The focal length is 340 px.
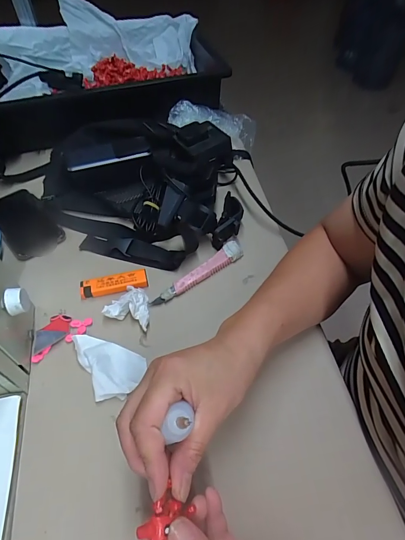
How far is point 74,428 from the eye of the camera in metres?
0.320

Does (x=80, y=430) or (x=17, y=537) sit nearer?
(x=17, y=537)

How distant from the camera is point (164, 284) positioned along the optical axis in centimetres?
43.6

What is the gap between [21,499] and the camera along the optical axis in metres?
0.280

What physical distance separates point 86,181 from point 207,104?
27.4cm

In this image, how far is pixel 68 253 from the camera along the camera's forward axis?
45.9cm

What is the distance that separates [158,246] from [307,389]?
255mm

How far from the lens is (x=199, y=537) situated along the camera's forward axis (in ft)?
0.705

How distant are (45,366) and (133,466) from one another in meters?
0.180

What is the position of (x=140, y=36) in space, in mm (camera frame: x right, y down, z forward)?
(-140, -527, 760)

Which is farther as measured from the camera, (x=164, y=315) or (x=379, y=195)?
(x=164, y=315)

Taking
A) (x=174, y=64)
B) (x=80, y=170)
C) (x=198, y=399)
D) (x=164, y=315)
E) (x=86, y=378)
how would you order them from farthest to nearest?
(x=174, y=64) → (x=80, y=170) → (x=164, y=315) → (x=86, y=378) → (x=198, y=399)

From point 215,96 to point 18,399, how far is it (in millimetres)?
567

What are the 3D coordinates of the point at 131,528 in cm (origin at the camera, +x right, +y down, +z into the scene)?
(-5.8, 21.0, 27.5)

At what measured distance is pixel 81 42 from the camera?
0.748 m

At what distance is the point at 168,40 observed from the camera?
0.757 m

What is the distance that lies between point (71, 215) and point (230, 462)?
0.388 metres

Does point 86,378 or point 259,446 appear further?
point 86,378

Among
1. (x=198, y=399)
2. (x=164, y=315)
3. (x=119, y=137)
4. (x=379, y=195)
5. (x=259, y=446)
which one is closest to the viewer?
(x=198, y=399)

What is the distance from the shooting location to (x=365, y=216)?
0.304 meters

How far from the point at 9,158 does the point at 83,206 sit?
0.230 m

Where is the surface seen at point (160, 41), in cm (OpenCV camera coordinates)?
(-9.5, -51.9, 76.6)

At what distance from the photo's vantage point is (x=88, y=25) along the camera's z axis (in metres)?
0.733
